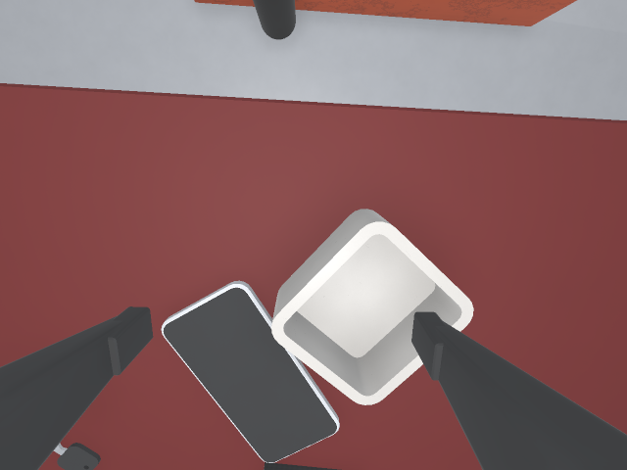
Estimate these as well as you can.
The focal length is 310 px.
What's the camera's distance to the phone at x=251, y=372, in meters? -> 0.220
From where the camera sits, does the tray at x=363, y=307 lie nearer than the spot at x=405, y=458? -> Yes.
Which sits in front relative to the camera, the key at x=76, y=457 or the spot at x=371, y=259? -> spot at x=371, y=259
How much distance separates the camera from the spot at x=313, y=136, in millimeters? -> 188
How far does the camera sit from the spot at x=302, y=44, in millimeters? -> 794
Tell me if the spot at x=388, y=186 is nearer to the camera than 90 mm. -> No.
